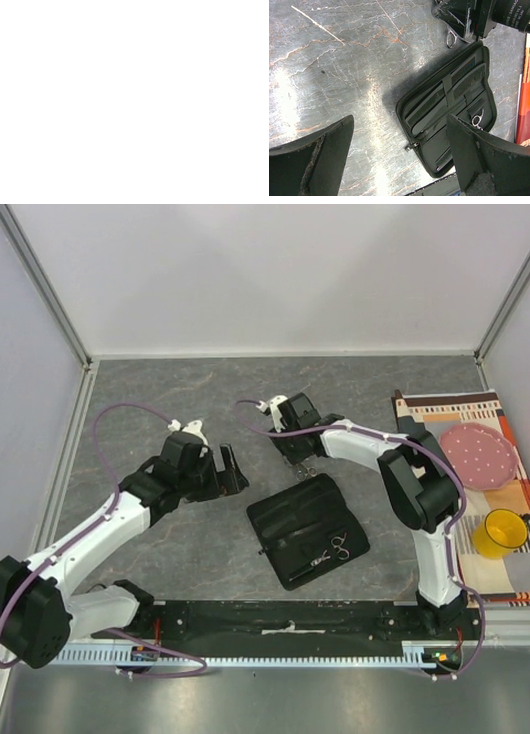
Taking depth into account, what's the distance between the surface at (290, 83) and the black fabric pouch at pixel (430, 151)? 26.3 centimeters.
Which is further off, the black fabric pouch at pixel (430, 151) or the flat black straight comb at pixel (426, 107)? The black fabric pouch.
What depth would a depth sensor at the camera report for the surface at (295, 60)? 19.6 centimeters.
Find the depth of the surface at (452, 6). 22.5 centimeters.
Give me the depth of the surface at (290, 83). 19.8 centimeters.
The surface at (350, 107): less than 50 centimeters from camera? Yes.
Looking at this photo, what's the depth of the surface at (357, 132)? 25.0 centimeters.
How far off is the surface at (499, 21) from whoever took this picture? 18.6 centimeters.
